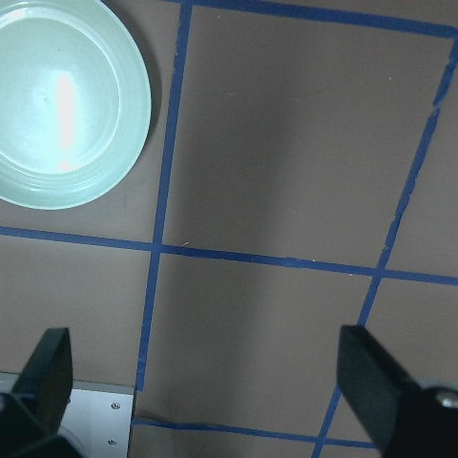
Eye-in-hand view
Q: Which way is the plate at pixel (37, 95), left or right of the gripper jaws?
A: left
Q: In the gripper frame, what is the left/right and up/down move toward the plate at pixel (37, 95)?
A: left: 5.5 inches; up: 4.1 inches
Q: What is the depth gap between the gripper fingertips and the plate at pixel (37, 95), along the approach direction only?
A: 10.6 inches
